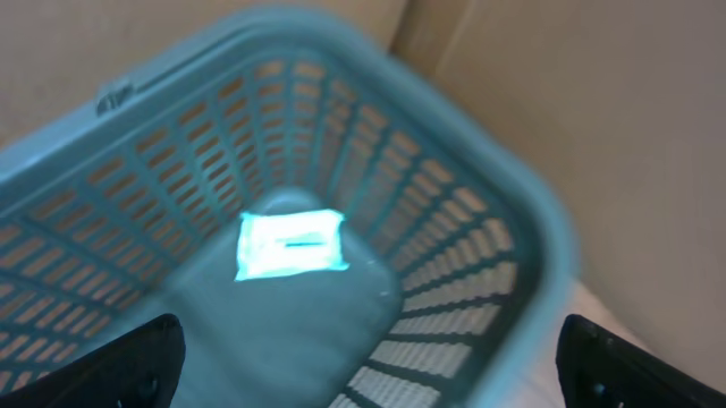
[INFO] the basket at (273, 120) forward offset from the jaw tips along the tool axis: 27.2 centimeters
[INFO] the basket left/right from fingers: 8.4 centimeters left
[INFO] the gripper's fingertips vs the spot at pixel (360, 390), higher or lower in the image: higher
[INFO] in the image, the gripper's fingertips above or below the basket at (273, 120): below
